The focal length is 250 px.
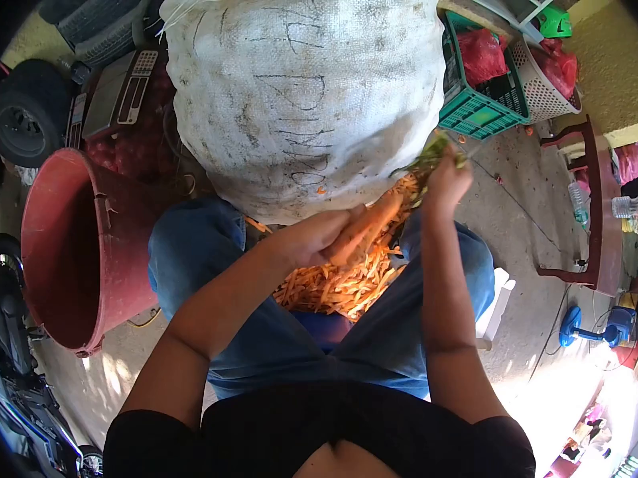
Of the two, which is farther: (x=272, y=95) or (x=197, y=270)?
(x=197, y=270)

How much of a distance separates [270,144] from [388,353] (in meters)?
0.368

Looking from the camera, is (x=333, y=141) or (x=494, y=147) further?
(x=494, y=147)

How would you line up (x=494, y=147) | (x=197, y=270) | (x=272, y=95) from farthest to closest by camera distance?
(x=494, y=147)
(x=197, y=270)
(x=272, y=95)

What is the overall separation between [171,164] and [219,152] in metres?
0.606

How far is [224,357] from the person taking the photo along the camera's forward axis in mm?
331

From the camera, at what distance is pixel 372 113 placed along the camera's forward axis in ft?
0.972

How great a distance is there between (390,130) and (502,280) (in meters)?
0.945

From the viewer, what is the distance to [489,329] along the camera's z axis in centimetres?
87.5

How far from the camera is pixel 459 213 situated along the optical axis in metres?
0.854

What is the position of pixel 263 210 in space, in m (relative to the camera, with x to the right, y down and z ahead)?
(-0.114, -0.058, 0.493)

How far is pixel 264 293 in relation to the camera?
29.2 centimetres

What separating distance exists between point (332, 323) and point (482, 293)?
21.45 inches

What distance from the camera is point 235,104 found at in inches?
10.02

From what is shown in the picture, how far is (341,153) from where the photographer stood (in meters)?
0.347

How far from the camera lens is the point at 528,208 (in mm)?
905

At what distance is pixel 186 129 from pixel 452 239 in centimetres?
42.0

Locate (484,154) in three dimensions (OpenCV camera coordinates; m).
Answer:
(0.753, -0.395, 0.890)

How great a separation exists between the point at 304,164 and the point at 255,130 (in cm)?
9.2

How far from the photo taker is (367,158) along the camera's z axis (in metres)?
0.380

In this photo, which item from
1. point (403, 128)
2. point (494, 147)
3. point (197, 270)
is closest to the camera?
point (197, 270)

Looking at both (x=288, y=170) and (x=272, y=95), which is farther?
(x=288, y=170)

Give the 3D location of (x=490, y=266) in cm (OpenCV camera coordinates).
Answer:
(30.2, 4.7, 35.6)
